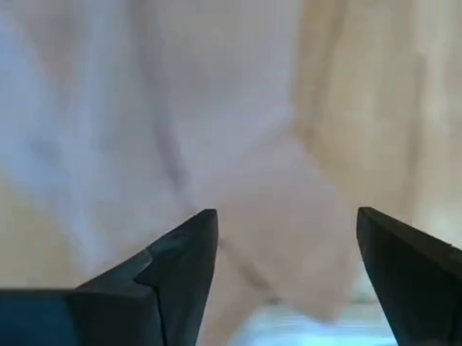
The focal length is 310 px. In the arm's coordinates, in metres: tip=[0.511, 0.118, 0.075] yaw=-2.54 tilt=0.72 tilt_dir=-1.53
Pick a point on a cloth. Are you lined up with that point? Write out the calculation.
Cloth: at (124, 102)
Spot straight below the gripper: (219, 234)
Offset right in the picture ≈ -0.056 m
Offset up in the picture ≈ 0.068 m
Picture right, in the arm's axes = (cos(yaw), sin(yaw)) = (cos(-2.54), sin(-2.54)) = (-0.824, -0.566)
Picture up, in the arm's axes = (-sin(yaw), cos(yaw)) = (0.566, -0.824)
Move = offset right · picture right + offset up · picture up = -0.056 · (-0.824, -0.566) + 0.068 · (0.566, -0.824) = (0.085, -0.024) m
Goal = tip + move = (0.511, 0.118) + (0.085, -0.024) = (0.596, 0.094) m
Distance to move = √(0.085² + (-0.024)²) = 0.088 m
Lined up (within 0.02 m)? 0.088 ≥ 0.02, so no
